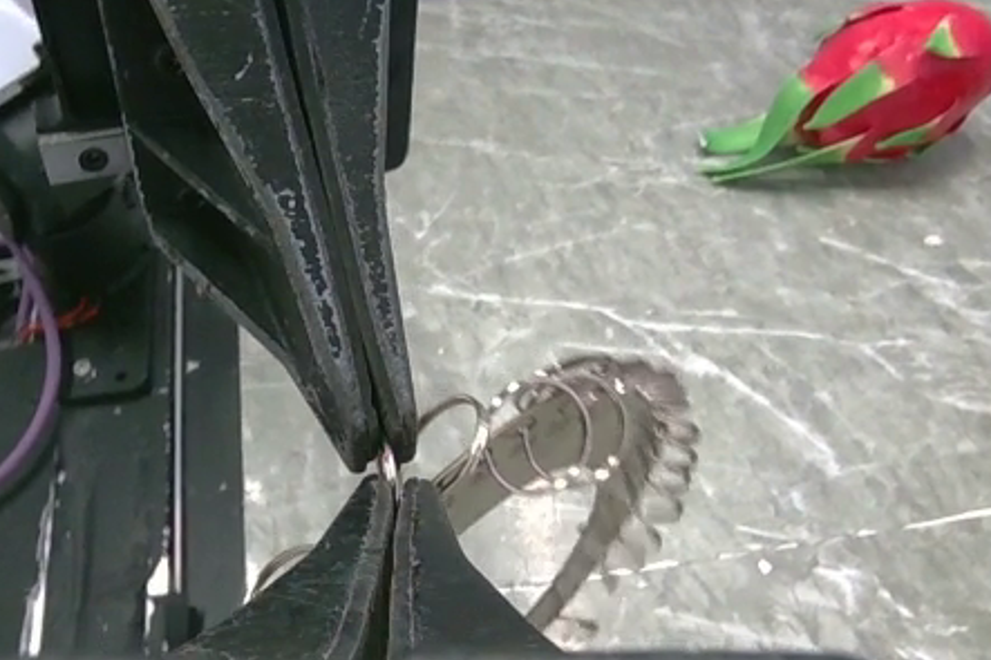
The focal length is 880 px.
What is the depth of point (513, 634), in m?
0.083
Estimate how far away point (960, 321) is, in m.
0.507
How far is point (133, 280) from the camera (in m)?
0.544
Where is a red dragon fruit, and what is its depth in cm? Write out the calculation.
Position in the image: (895, 79)
Edges: (814, 53), (899, 158)
Apparent size = √((899 - 814)² + (158 - 53)²) = 135 px
True size ≈ 8.5 cm
Distance = focal length · true size / apparent size = 880 · 8.5 / 135 = 55.4 cm
